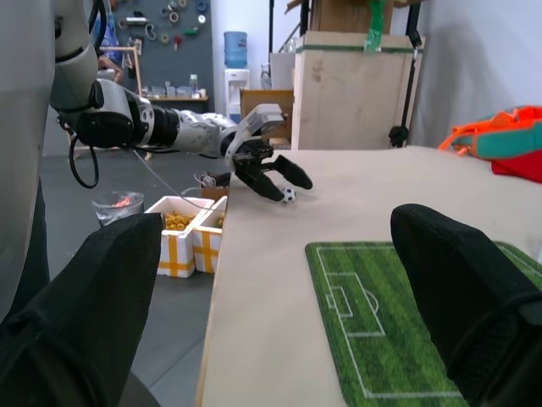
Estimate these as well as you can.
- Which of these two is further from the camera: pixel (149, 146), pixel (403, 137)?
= pixel (403, 137)
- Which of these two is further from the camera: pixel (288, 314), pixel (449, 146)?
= pixel (449, 146)
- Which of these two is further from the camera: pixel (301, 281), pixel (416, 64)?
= pixel (416, 64)
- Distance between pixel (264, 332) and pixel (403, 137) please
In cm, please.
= 104.9
